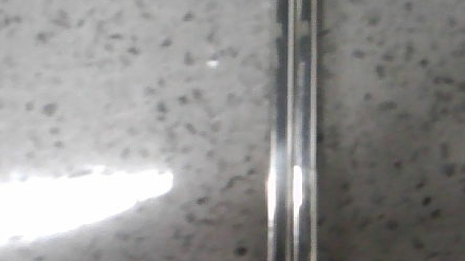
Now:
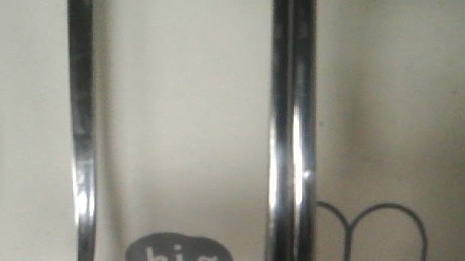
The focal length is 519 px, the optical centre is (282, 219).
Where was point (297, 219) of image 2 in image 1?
moved
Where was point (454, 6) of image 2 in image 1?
out of view
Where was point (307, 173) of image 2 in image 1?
moved
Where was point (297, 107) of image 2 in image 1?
moved
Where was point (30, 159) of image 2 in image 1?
out of view
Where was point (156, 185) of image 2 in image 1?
out of view
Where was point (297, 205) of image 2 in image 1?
moved
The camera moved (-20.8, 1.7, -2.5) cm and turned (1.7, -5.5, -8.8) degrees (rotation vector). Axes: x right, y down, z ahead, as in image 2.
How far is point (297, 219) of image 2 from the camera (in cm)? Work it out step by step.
Same point in image 1: it moved, so can't triangulate
Depth ≈ 11.7 cm
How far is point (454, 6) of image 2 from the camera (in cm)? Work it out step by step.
Same point in image 1: out of view, so can't triangulate
Depth ≈ 13.6 cm
